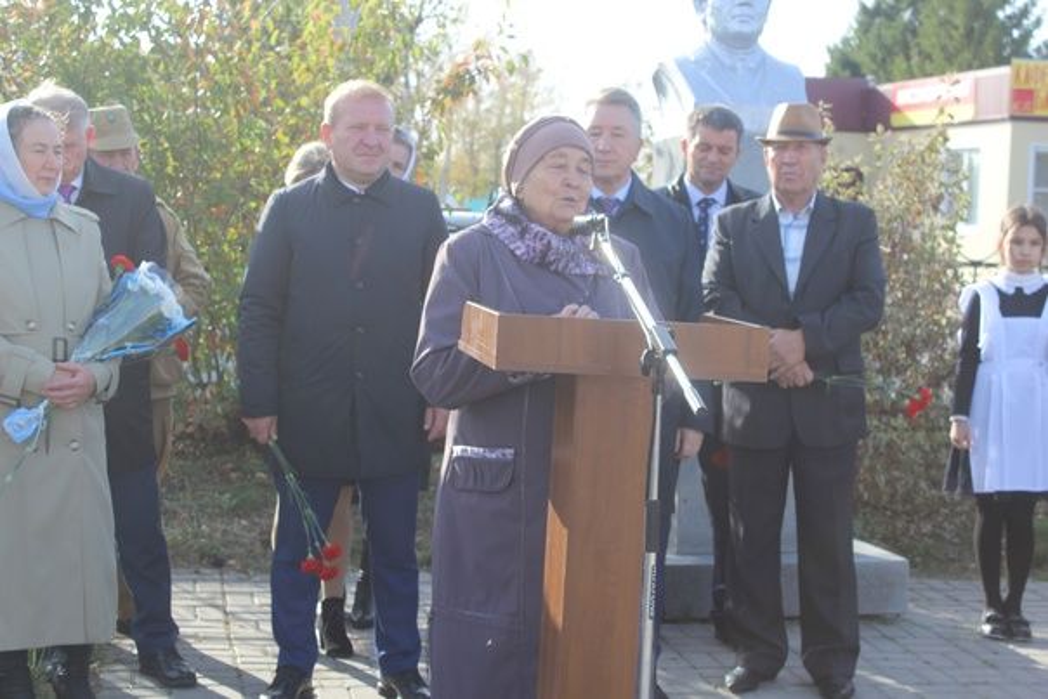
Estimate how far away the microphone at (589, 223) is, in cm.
394.1
